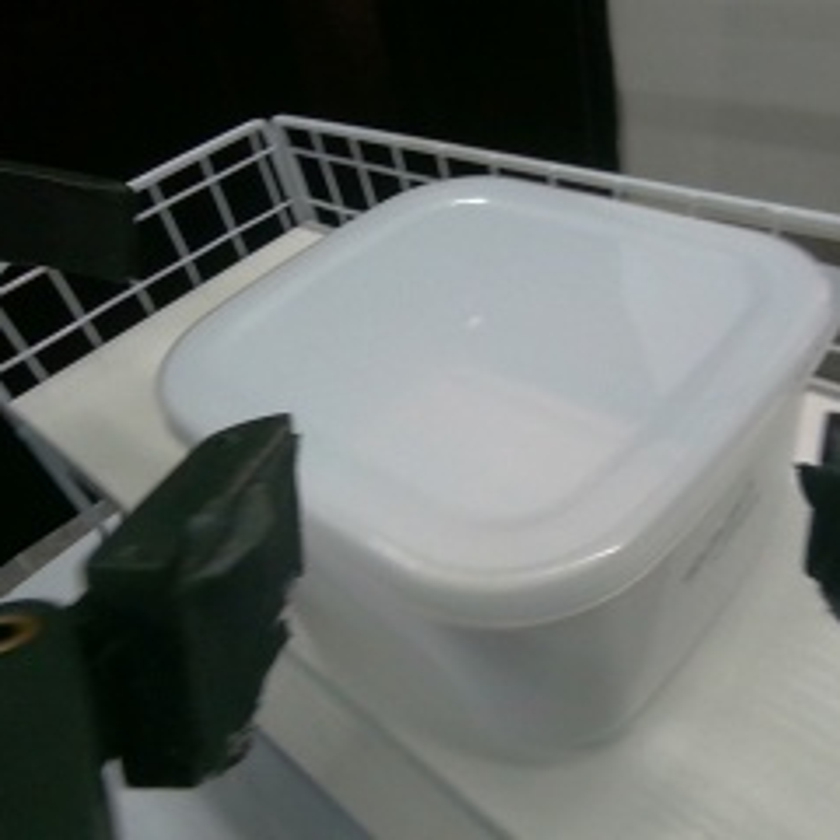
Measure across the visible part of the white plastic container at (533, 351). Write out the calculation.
Actual size: about 13.5 cm
Edges: (391, 711), (552, 189)
Size in the image = sqrt((552 - 391)^2 + (711 - 189)^2) = 546 px
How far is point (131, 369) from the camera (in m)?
0.294
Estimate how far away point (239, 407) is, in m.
0.155
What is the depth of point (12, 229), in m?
0.191
